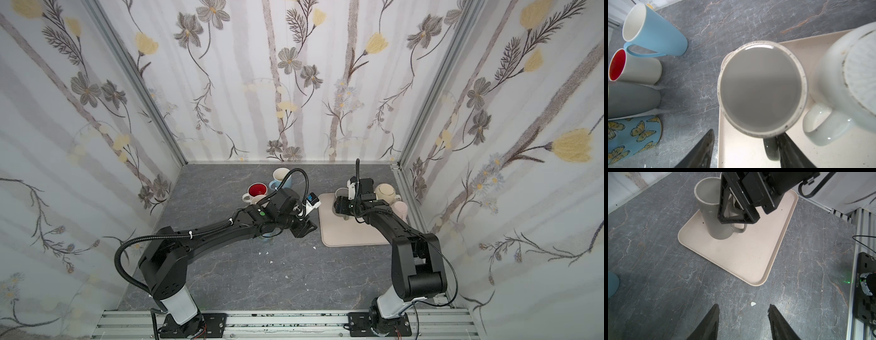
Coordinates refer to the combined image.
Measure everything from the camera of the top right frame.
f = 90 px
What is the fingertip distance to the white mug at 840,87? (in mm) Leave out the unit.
95
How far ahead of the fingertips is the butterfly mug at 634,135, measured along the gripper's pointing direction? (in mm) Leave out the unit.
81
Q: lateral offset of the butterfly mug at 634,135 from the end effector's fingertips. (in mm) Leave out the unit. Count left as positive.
+250
